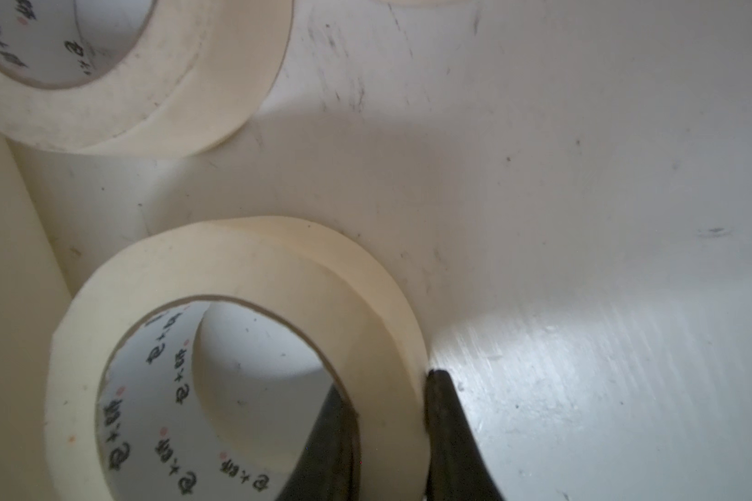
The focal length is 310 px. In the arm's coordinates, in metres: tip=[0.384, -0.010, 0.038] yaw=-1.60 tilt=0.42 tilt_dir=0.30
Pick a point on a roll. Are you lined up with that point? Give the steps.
Roll: at (131, 437)
Going straight down, the gripper lands at: (382, 397)
Error right in the picture ≈ -0.083 m
Error up in the picture ≈ -0.017 m
Picture right, in the arm's axes = (cos(yaw), sin(yaw)) = (cos(-1.60), sin(-1.60)) = (-0.029, -1.000)
Picture up, in the arm's axes = (-sin(yaw), cos(yaw)) = (1.000, -0.029)
Move = error right × picture right + error up × picture up = -0.083 × (-0.029, -1.000) + (-0.017) × (1.000, -0.029) = (-0.015, 0.083) m
Goal = tip + move = (0.384, -0.010) + (-0.015, 0.083) = (0.369, 0.073) m
Distance to move = √((-0.015)² + 0.083²) = 0.084 m
Lined up (within 0.02 m)? 0.084 ≥ 0.02, so no
